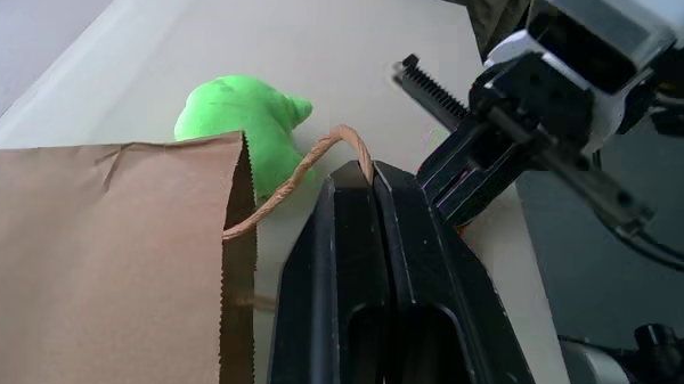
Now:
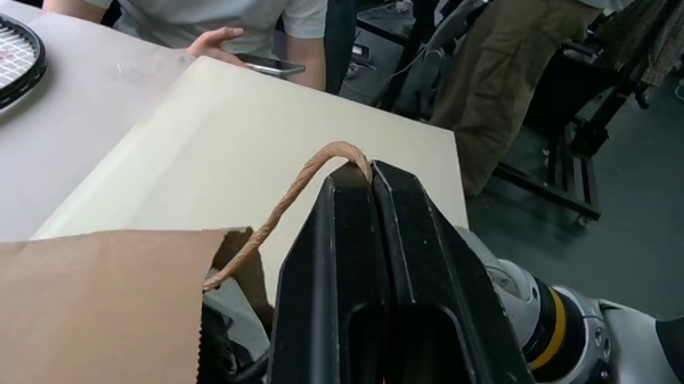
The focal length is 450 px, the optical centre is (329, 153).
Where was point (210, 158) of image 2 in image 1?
[214, 19]
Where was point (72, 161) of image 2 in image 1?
[63, 16]
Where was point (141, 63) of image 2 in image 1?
out of view
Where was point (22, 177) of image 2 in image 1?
[9, 29]
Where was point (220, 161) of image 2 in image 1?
[226, 21]
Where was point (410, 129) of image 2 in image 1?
[422, 0]
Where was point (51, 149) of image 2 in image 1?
[38, 4]
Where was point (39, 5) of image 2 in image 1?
out of view
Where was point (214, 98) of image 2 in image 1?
out of view
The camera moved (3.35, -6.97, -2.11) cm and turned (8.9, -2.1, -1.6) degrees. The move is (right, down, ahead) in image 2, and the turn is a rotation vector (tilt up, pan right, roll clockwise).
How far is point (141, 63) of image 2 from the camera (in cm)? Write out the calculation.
Same point in image 1: out of view, so can't triangulate
Depth by eye ≈ 58.0 cm
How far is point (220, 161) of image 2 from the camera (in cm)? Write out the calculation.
Same point in image 1: (226, 21)
Lens distortion: small
Corrected for the turn = (226, 21) rotated by (-8.9, 2.1, 1.6) degrees = (249, 92)
Disparity in y = 92 − 161 = -69 px
Pixels from centre = 92 − 153 = -61 px
Depth = (focal length × move down − pixels from centre × move ahead) / disparity = (450 × (-6.97) − (-61) × (-2.11)) / (-69) = (-3136.5 − 128.71) / (-69) = -3265.21 / (-69) = 47.3 cm
